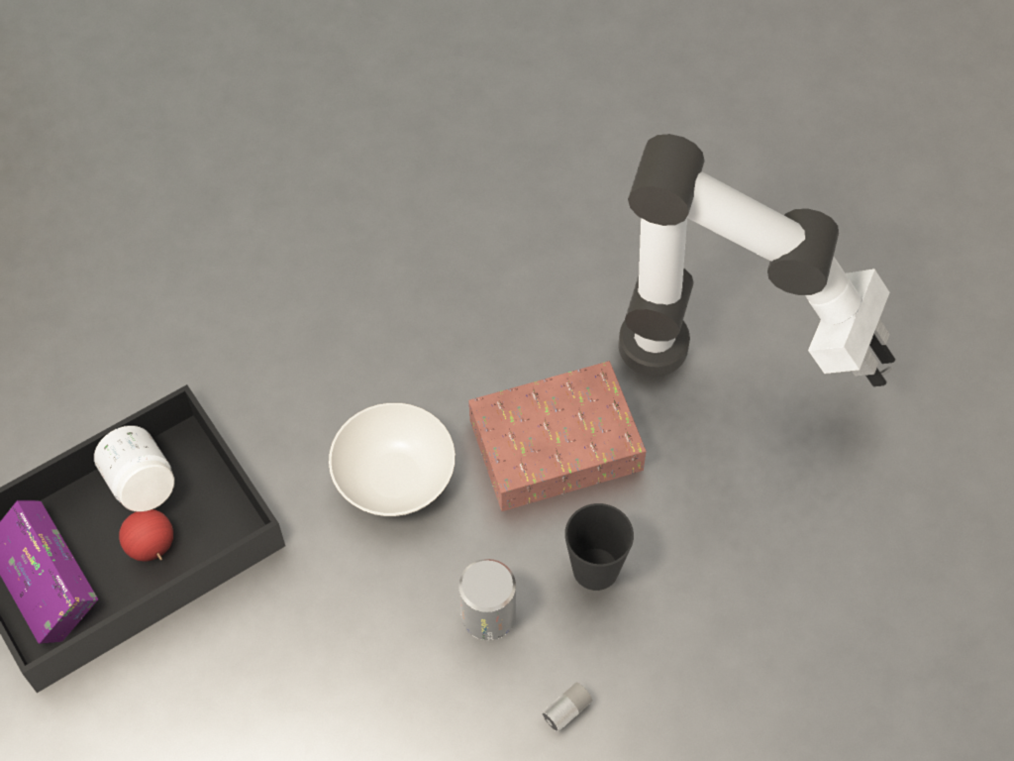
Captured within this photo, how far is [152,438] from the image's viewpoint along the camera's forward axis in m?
2.37

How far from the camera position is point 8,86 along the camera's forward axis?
2702 millimetres

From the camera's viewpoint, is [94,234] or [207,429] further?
[94,234]

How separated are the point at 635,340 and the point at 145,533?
0.75 meters

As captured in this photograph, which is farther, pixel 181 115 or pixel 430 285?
pixel 181 115

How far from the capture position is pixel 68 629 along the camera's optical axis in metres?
2.21

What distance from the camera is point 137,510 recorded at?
2.24 m

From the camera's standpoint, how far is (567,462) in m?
2.29

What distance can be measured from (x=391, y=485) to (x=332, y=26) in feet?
2.84

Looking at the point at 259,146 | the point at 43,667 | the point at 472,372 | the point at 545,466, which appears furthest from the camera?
the point at 259,146

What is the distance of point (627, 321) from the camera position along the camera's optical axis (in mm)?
2327

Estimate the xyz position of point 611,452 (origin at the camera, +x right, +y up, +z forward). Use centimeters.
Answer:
(14.5, -10.0, 229.3)

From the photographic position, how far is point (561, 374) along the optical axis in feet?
7.96

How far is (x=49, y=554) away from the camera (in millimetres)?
2190

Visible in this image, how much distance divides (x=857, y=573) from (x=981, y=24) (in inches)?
40.76

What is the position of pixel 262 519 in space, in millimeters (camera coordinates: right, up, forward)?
(-340, -194, 2300)

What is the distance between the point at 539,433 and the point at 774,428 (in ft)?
1.14
